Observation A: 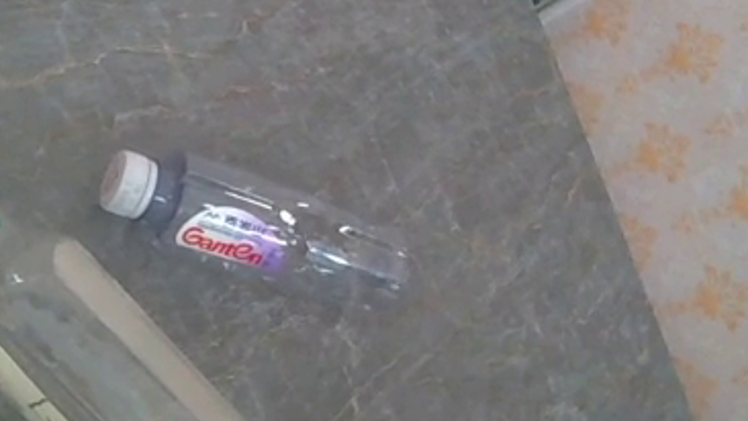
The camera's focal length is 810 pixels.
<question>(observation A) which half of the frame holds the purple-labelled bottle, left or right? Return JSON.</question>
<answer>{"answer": "left"}</answer>
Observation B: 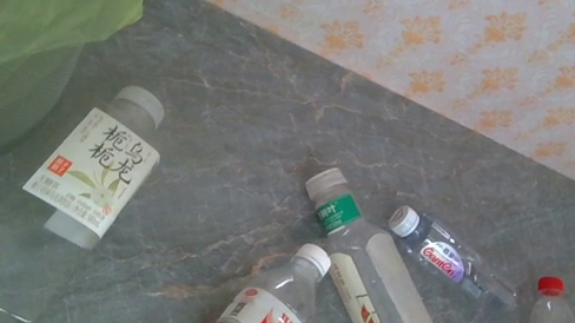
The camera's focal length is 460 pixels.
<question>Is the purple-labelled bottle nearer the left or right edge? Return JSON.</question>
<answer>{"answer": "right"}</answer>
